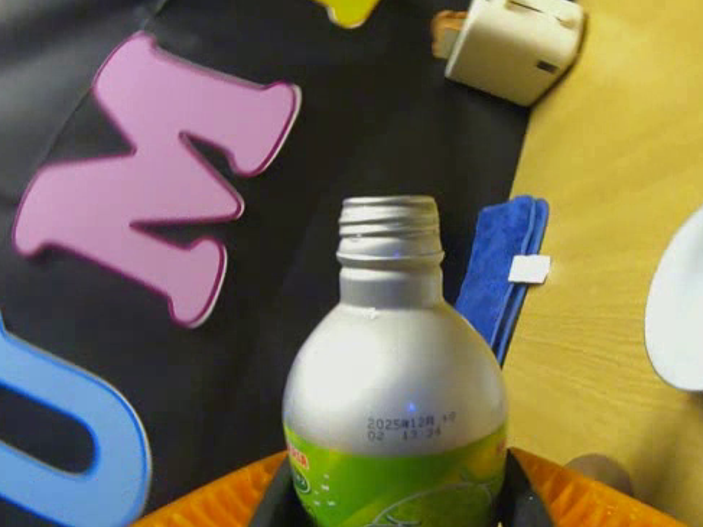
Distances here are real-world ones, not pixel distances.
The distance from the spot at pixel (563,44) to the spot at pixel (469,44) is 12 cm.
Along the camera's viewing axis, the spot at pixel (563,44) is 45 cm out.
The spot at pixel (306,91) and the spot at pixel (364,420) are 52 cm apart.
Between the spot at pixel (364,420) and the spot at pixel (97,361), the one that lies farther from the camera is the spot at pixel (97,361).
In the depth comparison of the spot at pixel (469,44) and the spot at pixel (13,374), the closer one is the spot at pixel (13,374).
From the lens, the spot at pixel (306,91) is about 53 cm away.
